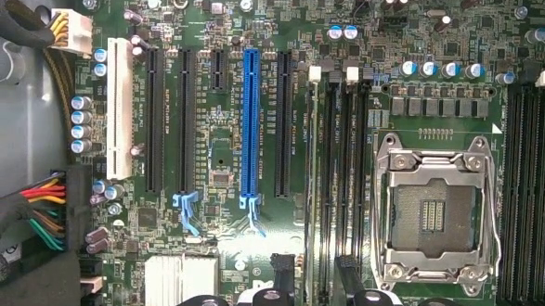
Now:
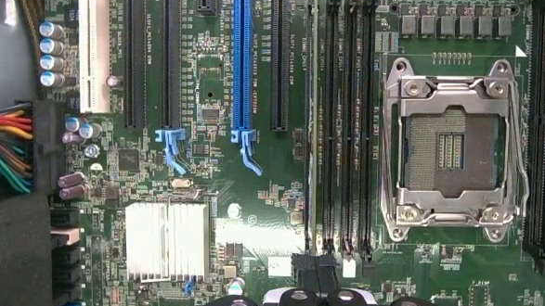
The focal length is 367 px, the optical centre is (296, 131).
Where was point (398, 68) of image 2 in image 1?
[388, 141]
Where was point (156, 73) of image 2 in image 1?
[173, 142]
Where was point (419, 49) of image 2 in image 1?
[407, 125]
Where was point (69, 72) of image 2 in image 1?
[95, 139]
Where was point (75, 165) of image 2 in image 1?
[99, 221]
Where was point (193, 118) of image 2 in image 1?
[205, 182]
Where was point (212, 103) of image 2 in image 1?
[222, 169]
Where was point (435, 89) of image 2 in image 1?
[420, 163]
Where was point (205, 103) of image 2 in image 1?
[216, 169]
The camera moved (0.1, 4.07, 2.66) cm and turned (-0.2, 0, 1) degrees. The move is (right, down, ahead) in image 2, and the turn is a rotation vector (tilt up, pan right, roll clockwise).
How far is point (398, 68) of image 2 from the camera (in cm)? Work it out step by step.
Same point in image 1: (388, 141)
Lens distortion: small
With the camera's turn undone = (388, 141) rotated by (0.2, 0, -1) degrees = (388, 138)
Disparity in y = 138 − 68 = 70 px
Pixels from centre = 138 − 131 = 7 px
Depth = (focal length × move down − pixels from centre × move ahead) ÷ disparity = (367 × 4.07 − 7 × 2.66) ÷ 70 = (1493.69 − 18.62) ÷ 70 = 1475.07 ÷ 70 = 21.1 cm
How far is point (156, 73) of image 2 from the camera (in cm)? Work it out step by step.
Same point in image 1: (173, 142)
Lens distortion: small
With the camera's turn undone = (173, 142) rotated by (0.2, 0, -1) degrees = (173, 143)
Disparity in y = 143 − 73 = 70 px
Pixels from centre = 143 − 131 = 12 px
Depth = (focal length × move down − pixels from centre × move ahead) ÷ disparity = (367 × 4.07 − 12 × 2.66) ÷ 70 = (1493.69 − 31.92) ÷ 70 = 1461.77 ÷ 70 = 20.9 cm
